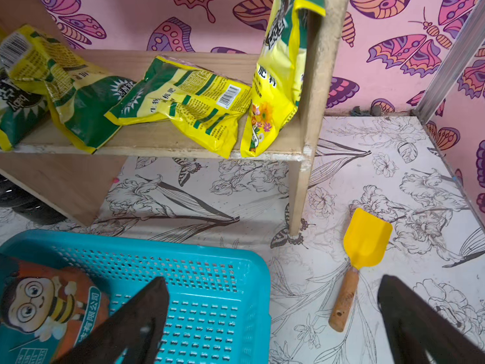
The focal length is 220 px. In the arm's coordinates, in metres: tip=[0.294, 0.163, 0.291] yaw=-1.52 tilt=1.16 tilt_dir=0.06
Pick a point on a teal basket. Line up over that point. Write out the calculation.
Teal basket: pixel (216, 330)
Spot straight below the gripper: (277, 339)
Gap right in the image ≈ -0.088 m
Gap up in the image ≈ 0.007 m
Image right, in the arm's axes = (cos(yaw), sin(yaw)) = (cos(-1.52), sin(-1.52)) = (0.051, -0.999)
Image up, in the arm's axes = (-sin(yaw), cos(yaw)) = (0.999, 0.051)
Move = gap right × image right + gap up × image up = -0.088 × (0.051, -0.999) + 0.007 × (0.999, 0.051) = (0.003, 0.088) m
New position = tip + move = (0.294, 0.163) + (0.003, 0.088) = (0.297, 0.251) m
Distance to move = √(0.003² + 0.088²) = 0.088 m
Already lined up (within 0.02 m)? 0.088 ≥ 0.02, so no
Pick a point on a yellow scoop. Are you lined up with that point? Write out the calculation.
Yellow scoop: pixel (368, 232)
Spot straight below the gripper: (277, 339)
Gap right in the image ≈ 0.164 m
Gap up in the image ≈ 0.144 m
Image right, in the arm's axes = (cos(yaw), sin(yaw)) = (cos(-1.52), sin(-1.52)) = (0.051, -0.999)
Image up, in the arm's axes = (-sin(yaw), cos(yaw)) = (0.999, 0.051)
Move = gap right × image right + gap up × image up = 0.164 × (0.051, -0.999) + 0.144 × (0.999, 0.051) = (0.152, -0.156) m
New position = tip + move = (0.294, 0.163) + (0.152, -0.156) = (0.446, 0.007) m
Distance to move = √(0.152² + (-0.156)²) = 0.218 m
Lined up (within 0.02 m)? 0.218 ≥ 0.02, so no
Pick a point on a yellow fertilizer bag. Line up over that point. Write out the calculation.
Yellow fertilizer bag: pixel (181, 93)
Spot straight below the gripper: (277, 339)
Gap right in the image ≈ -0.112 m
Gap up in the image ≈ 0.200 m
Image right, in the arm's axes = (cos(yaw), sin(yaw)) = (cos(-1.52), sin(-1.52)) = (0.051, -0.999)
Image up, in the arm's axes = (-sin(yaw), cos(yaw)) = (0.999, 0.051)
Move = gap right × image right + gap up × image up = -0.112 × (0.051, -0.999) + 0.200 × (0.999, 0.051) = (0.194, 0.122) m
New position = tip + move = (0.294, 0.163) + (0.194, 0.122) = (0.488, 0.285) m
Distance to move = √(0.194² + 0.122²) = 0.229 m
Already lined up (within 0.02 m)? 0.229 ≥ 0.02, so no
